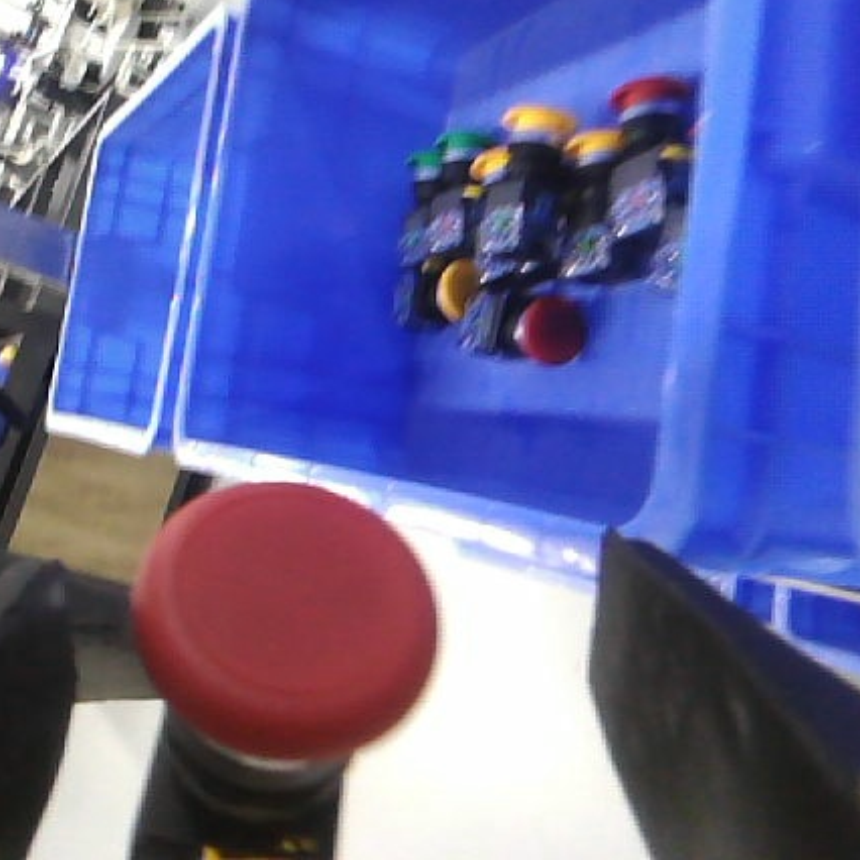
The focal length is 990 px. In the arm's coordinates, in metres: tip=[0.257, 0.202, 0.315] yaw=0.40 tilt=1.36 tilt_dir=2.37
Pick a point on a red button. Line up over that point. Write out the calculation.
Red button: at (283, 606)
Where the gripper would land: (336, 624)
Gap right in the picture ≈ -0.004 m
Gap up in the picture ≈ 0.003 m
Picture right, in the arm's axes = (cos(yaw), sin(yaw)) = (cos(0.40), sin(0.40)) = (0.921, 0.389)
Picture up, in the arm's axes = (-sin(yaw), cos(yaw)) = (-0.389, 0.921)
Move = gap right * picture right + gap up * picture up = -0.004 * (0.921, 0.389) + 0.003 * (-0.389, 0.921) = (-0.005, 0.001) m
Target = tip + move = (0.257, 0.202) + (-0.005, 0.001) = (0.252, 0.203) m
Length of the move = sqrt((-0.005)^2 + 0.001^2) = 0.005 m
Already lined up (within 0.02 m)? 0.005 < 0.02, so yes
